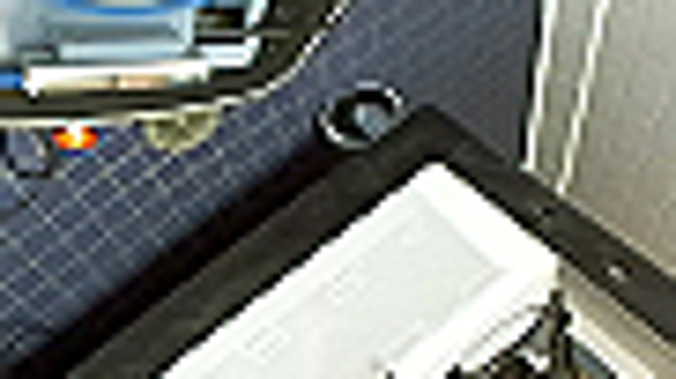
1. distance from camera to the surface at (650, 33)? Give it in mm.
1262
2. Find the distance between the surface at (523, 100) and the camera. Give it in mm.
1615
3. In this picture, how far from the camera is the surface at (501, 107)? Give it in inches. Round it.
61
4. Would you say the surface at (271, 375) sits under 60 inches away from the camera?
yes
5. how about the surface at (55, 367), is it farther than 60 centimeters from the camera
yes
